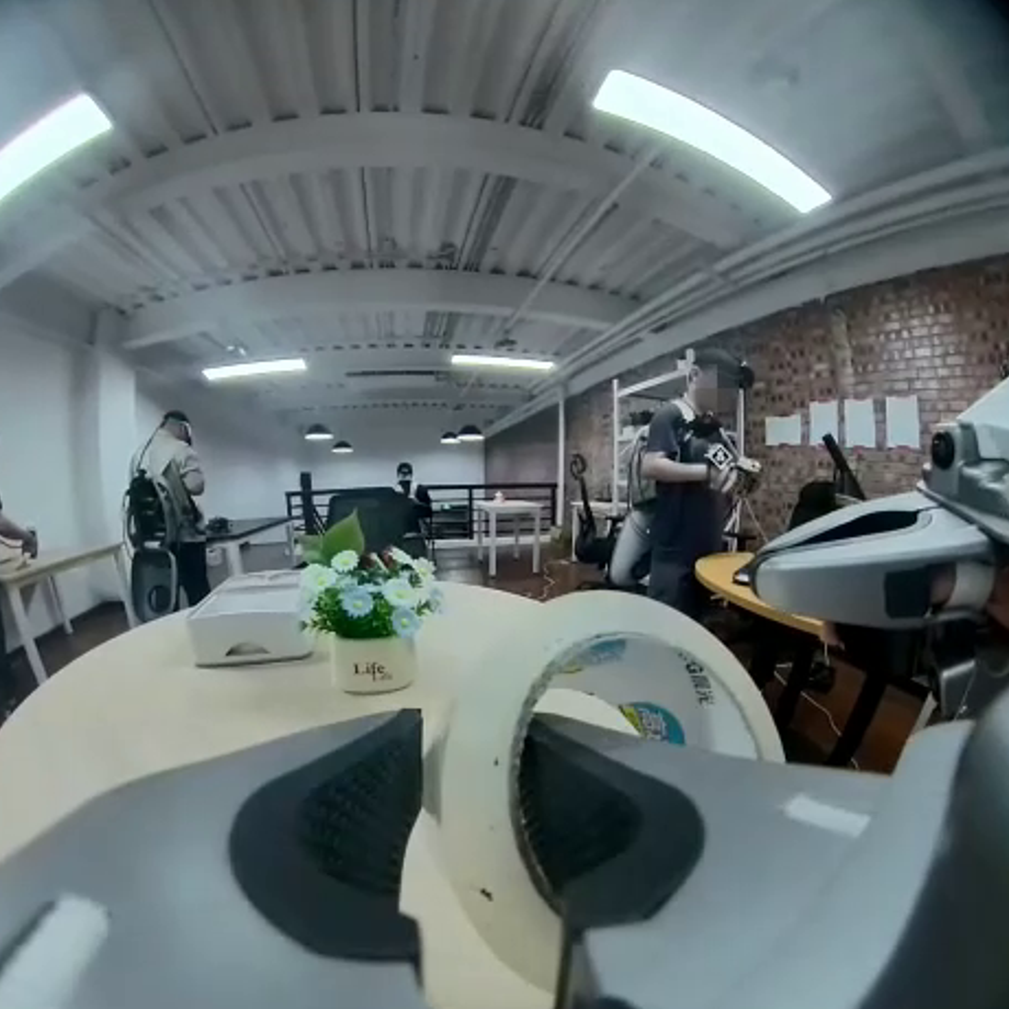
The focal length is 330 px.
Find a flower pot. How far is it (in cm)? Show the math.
Pixel: (376, 670)
Endpoints: (332, 664), (415, 664)
Span in pixels = 415 − 332 = 83 px
Physical span ≈ 10.9 cm
Depth = focal length × physical span ÷ span in pixels = 330 × 10.9 ÷ 83 = 43.3 cm
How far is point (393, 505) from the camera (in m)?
1.687
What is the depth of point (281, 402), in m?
4.728
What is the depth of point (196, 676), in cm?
40.7
